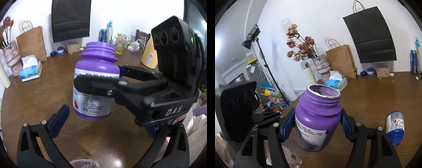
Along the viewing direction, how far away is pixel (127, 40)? Around 73.7 centimeters.
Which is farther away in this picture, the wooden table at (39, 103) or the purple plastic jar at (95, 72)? The wooden table.
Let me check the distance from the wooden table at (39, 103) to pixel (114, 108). Around 30.1 centimeters.
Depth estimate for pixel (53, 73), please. Around 36.9 centimeters.
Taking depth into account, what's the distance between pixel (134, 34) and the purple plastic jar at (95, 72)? Around 115.6 centimeters.
